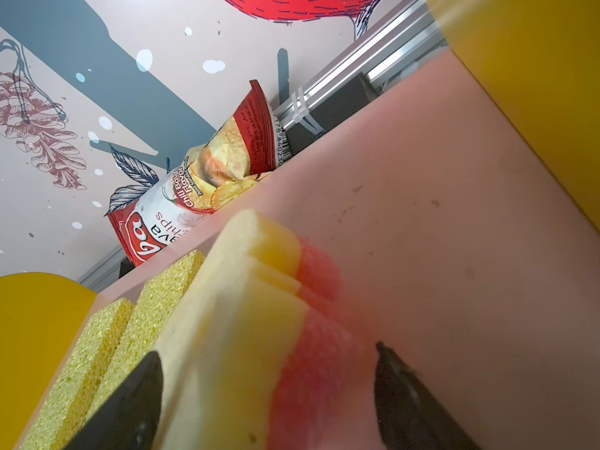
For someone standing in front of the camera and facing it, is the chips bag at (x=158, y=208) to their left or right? Right
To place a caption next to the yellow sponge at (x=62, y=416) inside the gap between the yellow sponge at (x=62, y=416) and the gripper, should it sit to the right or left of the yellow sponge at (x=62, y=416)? Right
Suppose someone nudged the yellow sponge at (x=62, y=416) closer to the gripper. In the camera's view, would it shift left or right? Right
